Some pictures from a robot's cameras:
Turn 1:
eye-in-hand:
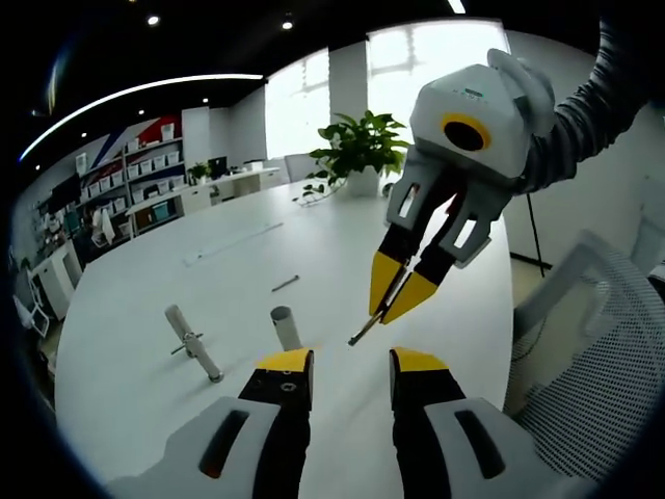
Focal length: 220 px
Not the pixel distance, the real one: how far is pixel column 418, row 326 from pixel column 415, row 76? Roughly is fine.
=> 277 centimeters.
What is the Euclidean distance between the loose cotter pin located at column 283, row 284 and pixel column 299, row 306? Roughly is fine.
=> 6 centimeters.
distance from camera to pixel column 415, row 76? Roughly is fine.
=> 184 centimeters.
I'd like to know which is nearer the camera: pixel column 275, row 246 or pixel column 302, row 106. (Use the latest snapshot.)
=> Pixel column 275, row 246.
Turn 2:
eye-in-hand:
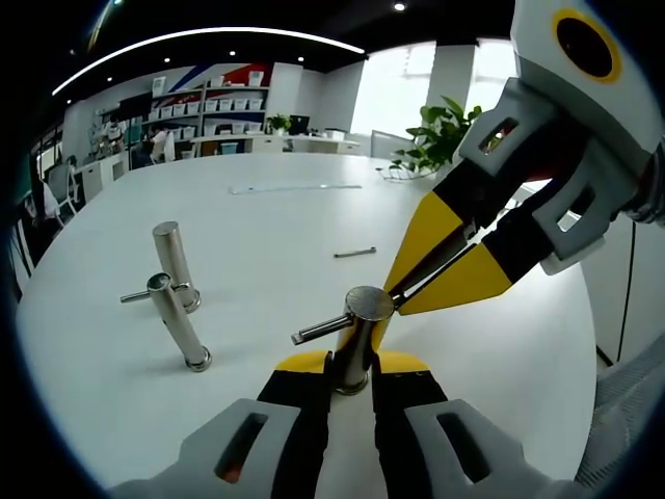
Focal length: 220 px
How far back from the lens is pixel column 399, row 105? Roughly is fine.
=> 283 centimeters.
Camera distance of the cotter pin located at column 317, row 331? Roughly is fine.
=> 7 centimeters.
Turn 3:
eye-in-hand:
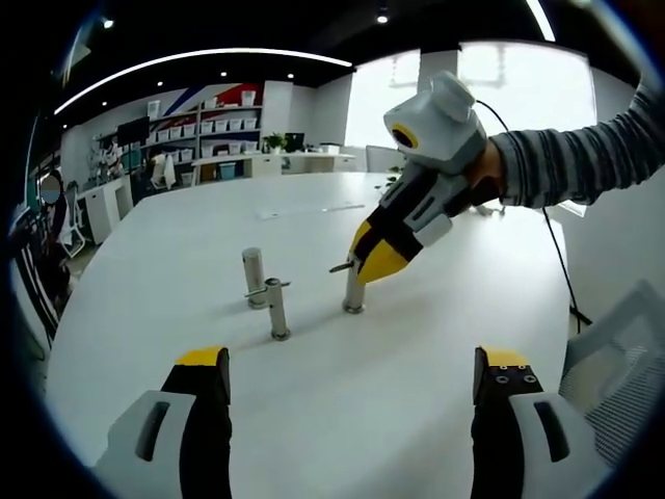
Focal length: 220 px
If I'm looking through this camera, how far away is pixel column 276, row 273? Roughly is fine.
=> 28 centimeters.
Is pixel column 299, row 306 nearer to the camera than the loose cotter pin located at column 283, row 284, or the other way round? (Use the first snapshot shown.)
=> Pixel column 299, row 306.
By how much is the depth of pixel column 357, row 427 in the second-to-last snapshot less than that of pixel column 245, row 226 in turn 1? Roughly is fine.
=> 52 centimeters.
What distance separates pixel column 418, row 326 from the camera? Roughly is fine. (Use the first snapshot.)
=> 24 centimeters.
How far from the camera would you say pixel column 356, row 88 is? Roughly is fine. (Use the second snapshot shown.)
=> 351 centimeters.
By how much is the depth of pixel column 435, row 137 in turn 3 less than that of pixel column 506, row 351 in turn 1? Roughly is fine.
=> 5 centimeters.
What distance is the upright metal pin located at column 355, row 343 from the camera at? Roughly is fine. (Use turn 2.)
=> 9 centimeters.
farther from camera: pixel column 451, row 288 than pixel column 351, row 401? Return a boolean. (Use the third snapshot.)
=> True
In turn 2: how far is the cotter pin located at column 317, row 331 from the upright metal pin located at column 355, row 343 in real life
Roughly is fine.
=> 2 centimeters.
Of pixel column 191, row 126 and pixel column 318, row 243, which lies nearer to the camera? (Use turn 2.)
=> Pixel column 318, row 243.
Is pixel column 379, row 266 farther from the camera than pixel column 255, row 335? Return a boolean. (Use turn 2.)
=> True
